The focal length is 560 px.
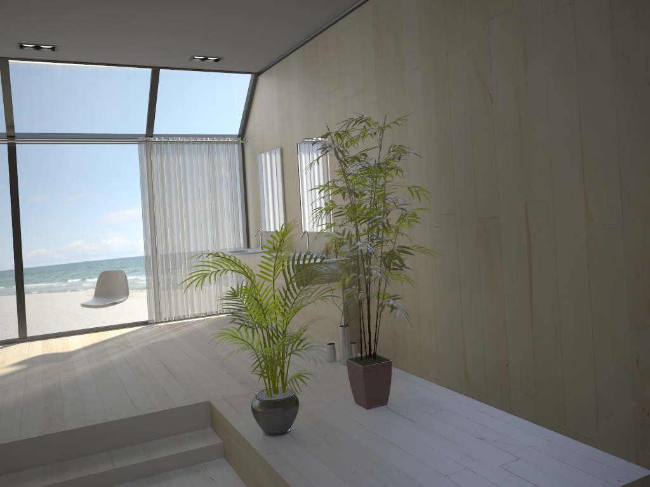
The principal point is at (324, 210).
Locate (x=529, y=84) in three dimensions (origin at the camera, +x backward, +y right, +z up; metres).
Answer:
(-2.87, 1.04, 0.64)

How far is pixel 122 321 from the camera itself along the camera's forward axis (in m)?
15.8

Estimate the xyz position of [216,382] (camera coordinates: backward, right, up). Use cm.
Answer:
(-399, -77, -123)

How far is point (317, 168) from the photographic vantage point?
511 cm

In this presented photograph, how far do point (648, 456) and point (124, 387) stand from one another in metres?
3.25

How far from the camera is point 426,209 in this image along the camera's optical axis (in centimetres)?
350

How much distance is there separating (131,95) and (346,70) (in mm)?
12970

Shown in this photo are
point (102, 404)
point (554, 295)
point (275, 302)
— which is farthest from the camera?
point (102, 404)

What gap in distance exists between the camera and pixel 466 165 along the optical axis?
3.32 meters

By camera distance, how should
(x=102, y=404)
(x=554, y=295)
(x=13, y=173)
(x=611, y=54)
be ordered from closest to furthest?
(x=611, y=54), (x=554, y=295), (x=102, y=404), (x=13, y=173)

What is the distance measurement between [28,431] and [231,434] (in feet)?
3.88

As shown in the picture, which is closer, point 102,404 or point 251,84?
point 102,404

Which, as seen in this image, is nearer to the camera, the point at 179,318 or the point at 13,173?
the point at 13,173

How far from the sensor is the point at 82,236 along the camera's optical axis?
15.5 meters

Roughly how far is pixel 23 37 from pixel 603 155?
14.7ft

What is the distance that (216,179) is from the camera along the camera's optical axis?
259 inches

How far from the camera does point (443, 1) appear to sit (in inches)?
135

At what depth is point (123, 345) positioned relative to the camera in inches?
211

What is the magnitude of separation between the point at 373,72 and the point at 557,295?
2155 mm

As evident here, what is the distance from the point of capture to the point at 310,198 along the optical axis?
5.28m

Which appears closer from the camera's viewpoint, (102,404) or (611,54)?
(611,54)

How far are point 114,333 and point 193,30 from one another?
3.28 meters

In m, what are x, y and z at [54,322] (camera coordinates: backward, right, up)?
(-15.13, -7.27, -3.04)
